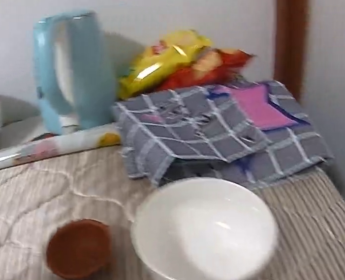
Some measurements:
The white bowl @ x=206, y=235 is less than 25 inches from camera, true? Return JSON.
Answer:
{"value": true}
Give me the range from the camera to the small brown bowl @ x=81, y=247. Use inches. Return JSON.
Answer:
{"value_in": 11.6}
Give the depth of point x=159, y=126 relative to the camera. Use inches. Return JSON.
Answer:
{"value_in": 15.8}
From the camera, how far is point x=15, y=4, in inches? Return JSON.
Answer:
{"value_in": 19.9}
